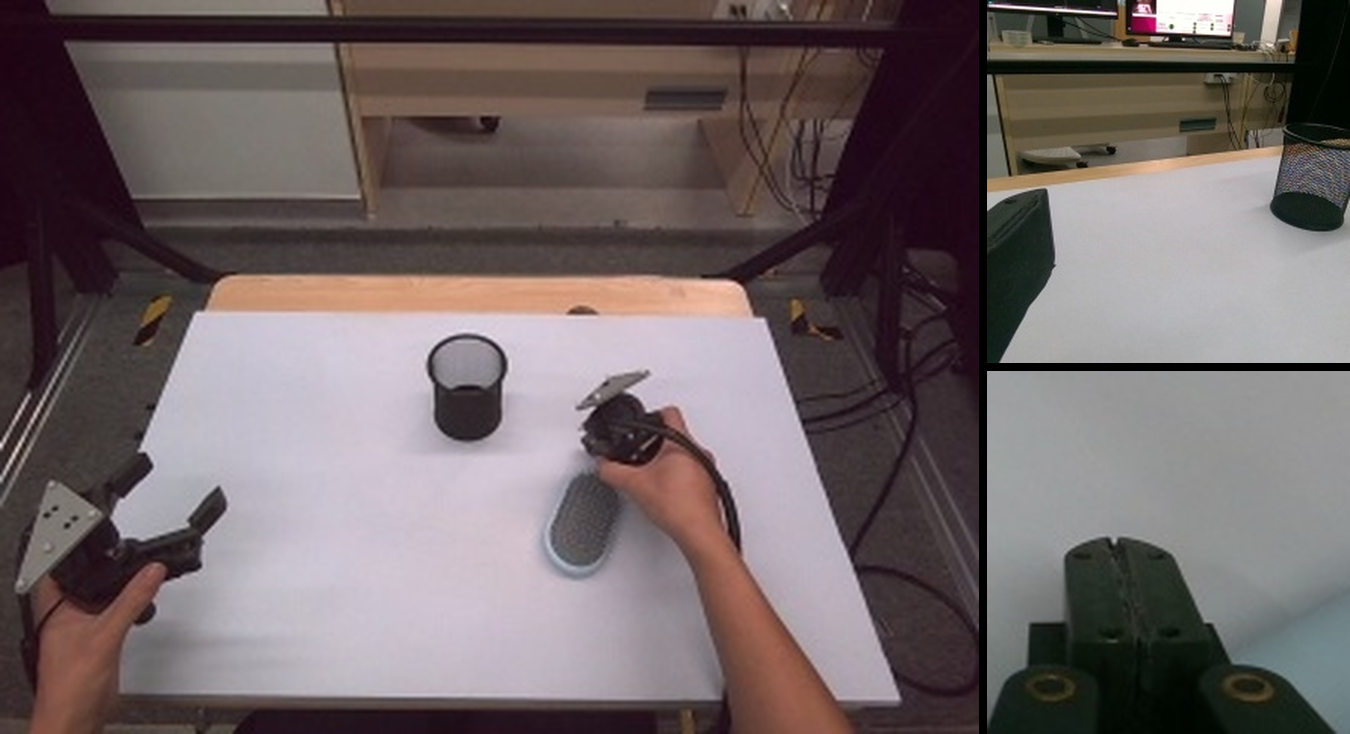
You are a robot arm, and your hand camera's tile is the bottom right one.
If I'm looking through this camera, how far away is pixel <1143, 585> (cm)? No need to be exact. 9 centimeters
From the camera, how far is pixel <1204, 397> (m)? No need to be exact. 0.15 meters
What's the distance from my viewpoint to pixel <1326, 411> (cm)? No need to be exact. 16 centimeters
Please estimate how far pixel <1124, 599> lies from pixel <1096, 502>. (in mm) 49 millimeters
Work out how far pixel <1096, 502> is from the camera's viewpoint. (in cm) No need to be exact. 13 centimeters
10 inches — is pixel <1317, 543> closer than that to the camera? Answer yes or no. yes
